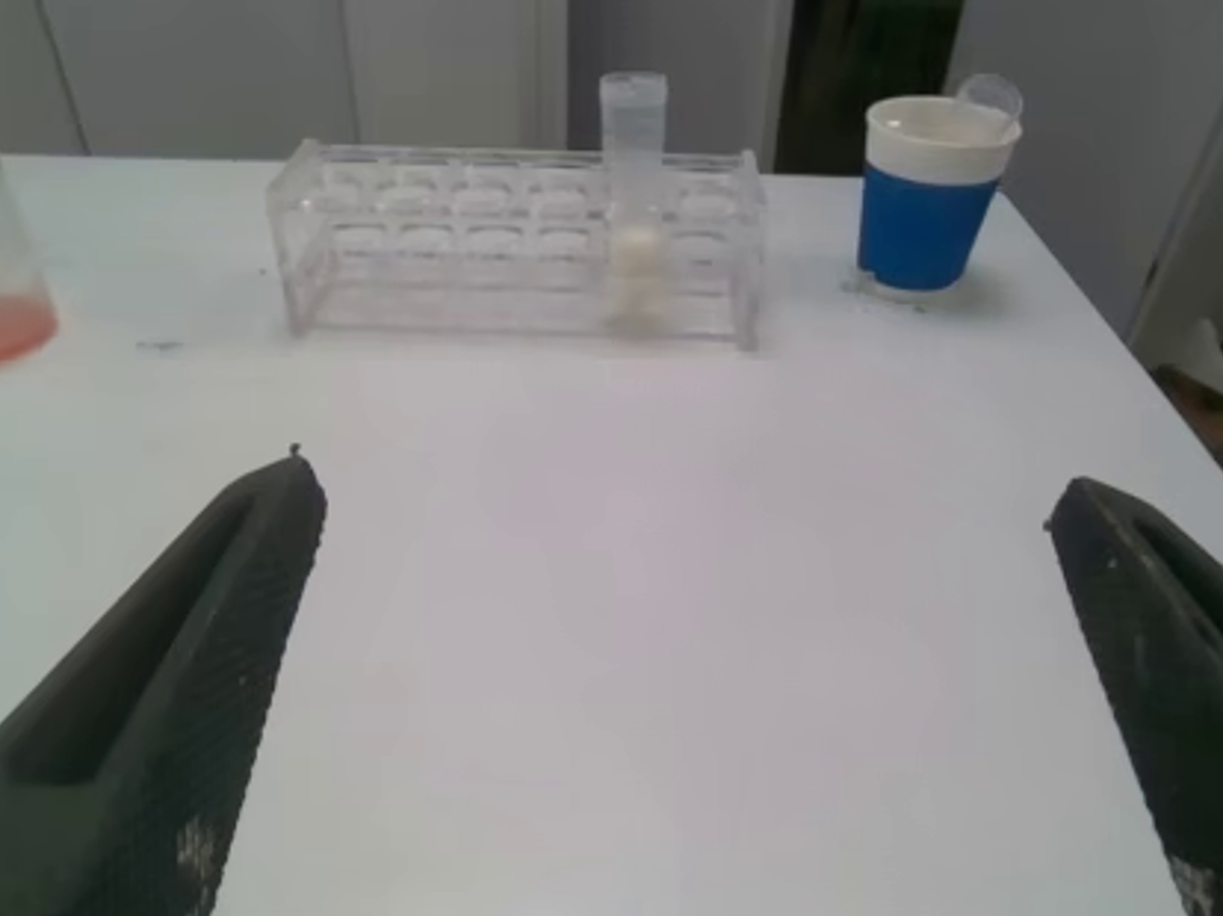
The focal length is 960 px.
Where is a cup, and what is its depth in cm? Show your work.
Pixel: (940, 137)
Opposite edges: (933, 290), (945, 99)
Apparent span = √((945 - 933)² + (290 - 99)²) = 191 px
True span ≈ 10.1 cm
Distance = focal length · true span / apparent span = 960 · 10.1 / 191 = 50.8 cm
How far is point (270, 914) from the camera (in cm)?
25.8
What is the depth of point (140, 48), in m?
1.294
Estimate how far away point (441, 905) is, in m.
0.261
